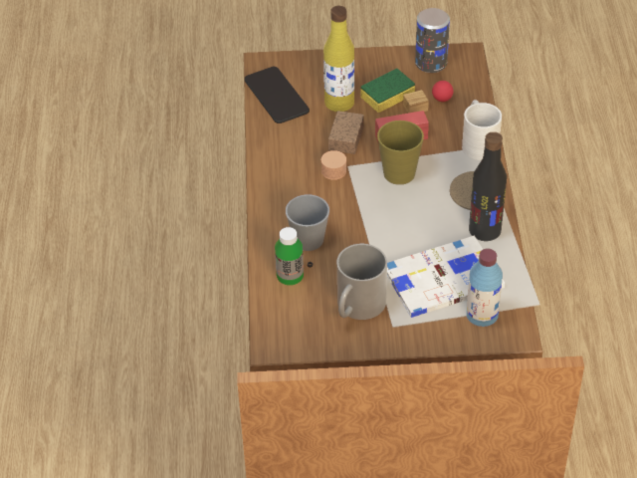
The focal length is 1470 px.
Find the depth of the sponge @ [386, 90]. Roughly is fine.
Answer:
2.9m
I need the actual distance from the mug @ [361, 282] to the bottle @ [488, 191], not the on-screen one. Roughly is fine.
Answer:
0.3m
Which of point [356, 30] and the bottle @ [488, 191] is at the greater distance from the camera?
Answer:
point [356, 30]
